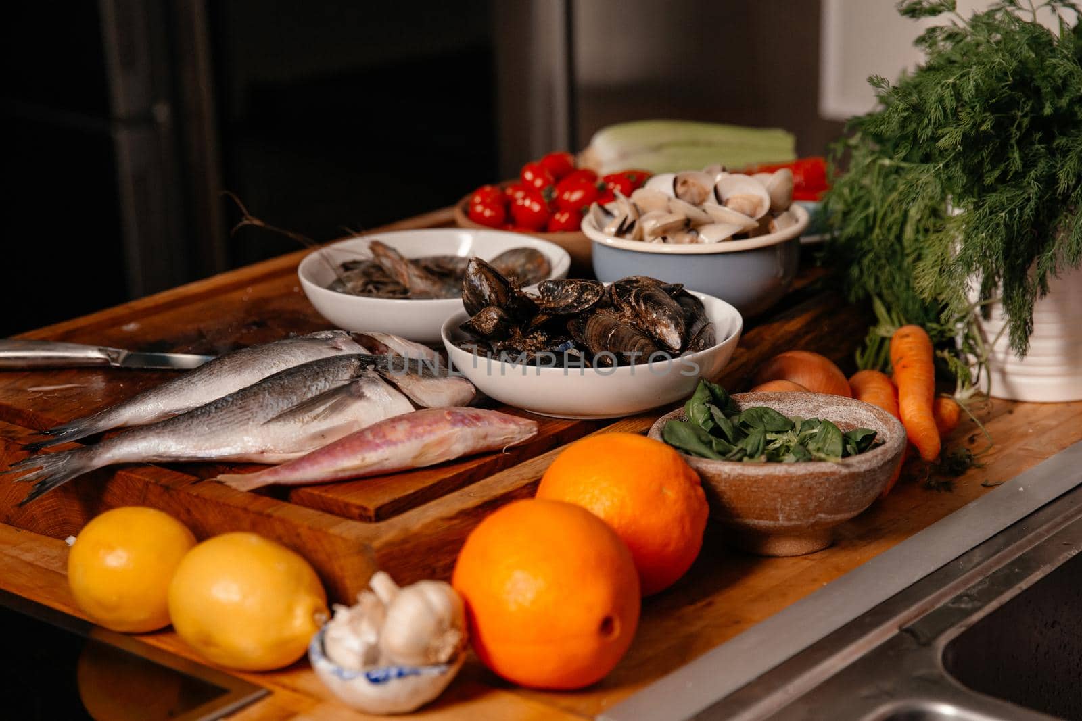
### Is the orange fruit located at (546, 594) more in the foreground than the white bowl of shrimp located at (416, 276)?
Yes.

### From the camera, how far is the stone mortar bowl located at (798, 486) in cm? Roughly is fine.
Maybe 91 cm.

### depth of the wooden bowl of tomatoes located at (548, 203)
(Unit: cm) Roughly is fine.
The camera is 133 cm from the wooden bowl of tomatoes located at (548, 203).

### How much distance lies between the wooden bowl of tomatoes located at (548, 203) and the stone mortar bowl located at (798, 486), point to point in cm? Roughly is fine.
I get 47 cm.

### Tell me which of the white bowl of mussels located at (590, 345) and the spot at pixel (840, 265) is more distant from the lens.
It's the spot at pixel (840, 265).

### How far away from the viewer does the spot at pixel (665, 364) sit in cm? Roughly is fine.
It's roughly 98 cm from the lens.

